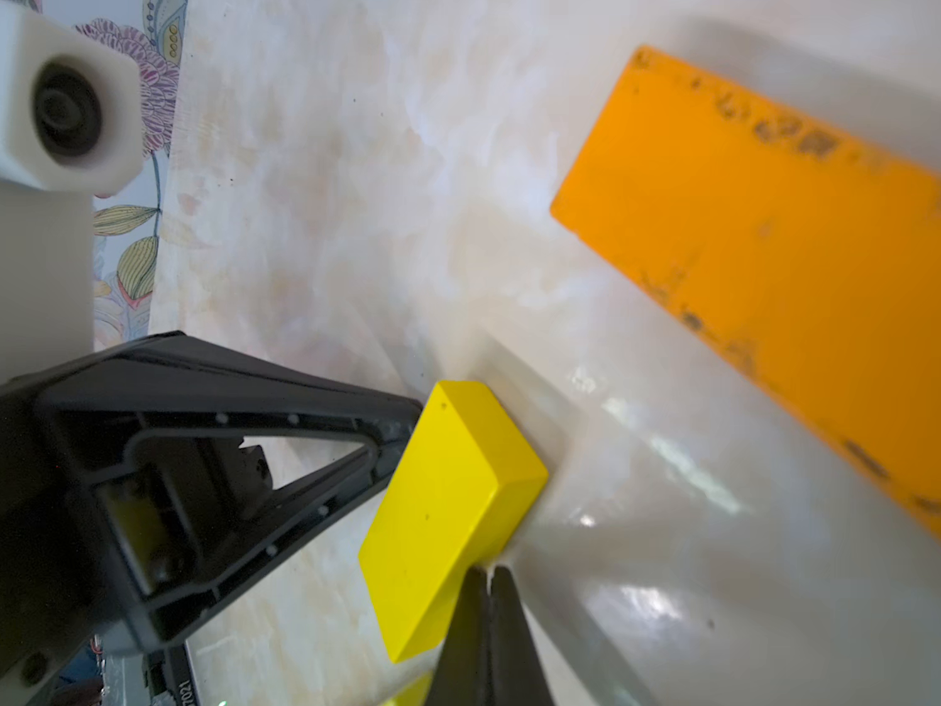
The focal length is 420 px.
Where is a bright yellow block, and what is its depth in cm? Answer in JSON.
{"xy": [468, 480], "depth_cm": 8.4}
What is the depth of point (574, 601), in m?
0.09
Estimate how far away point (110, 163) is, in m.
0.09
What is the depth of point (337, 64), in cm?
15.3
